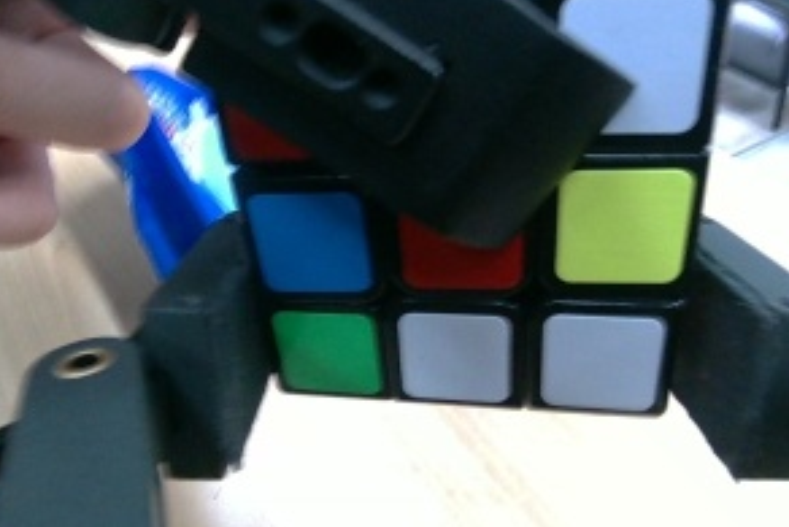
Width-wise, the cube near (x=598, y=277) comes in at 1.7 centimetres.
